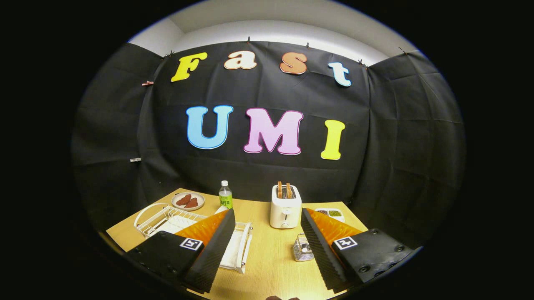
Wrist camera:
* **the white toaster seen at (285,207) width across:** 0.120 m.
